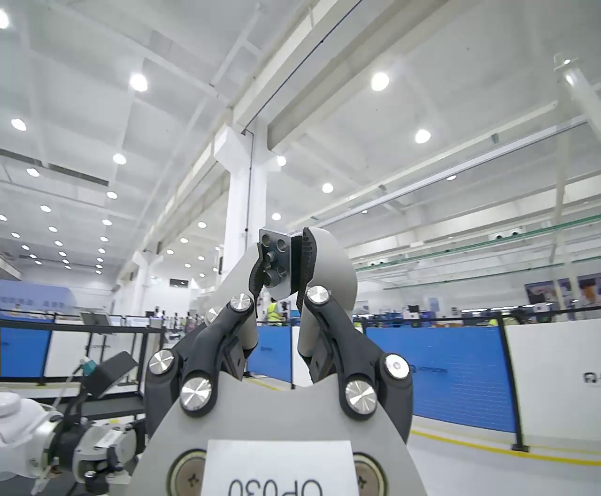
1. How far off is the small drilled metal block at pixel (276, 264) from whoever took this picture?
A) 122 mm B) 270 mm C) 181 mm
A) 122 mm
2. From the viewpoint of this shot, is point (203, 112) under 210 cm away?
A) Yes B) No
B) No
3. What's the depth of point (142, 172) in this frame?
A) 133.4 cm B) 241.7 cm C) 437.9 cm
C) 437.9 cm
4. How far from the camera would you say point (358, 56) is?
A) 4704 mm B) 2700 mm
B) 2700 mm
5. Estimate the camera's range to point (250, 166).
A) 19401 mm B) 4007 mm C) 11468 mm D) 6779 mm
B) 4007 mm
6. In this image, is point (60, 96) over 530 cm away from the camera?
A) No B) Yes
A) No
